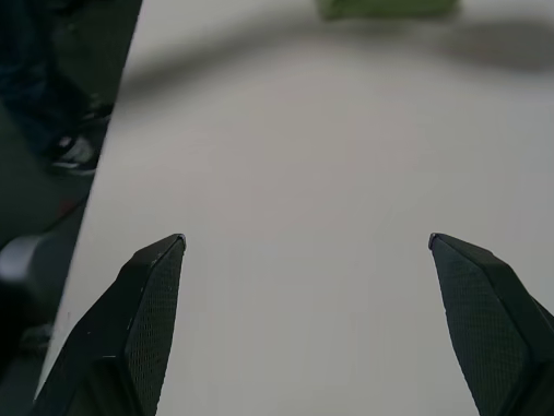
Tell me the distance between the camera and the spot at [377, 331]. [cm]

22.7 cm.

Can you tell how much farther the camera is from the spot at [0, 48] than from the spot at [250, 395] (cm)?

87.6 cm.

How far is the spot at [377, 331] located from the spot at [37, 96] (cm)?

127.6 cm.

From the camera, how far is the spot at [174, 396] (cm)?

21.8 cm.

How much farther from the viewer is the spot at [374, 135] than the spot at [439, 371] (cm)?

11.7 cm.

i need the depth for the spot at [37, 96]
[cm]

120.5 cm.

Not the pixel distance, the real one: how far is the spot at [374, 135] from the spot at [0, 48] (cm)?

114.0 cm.

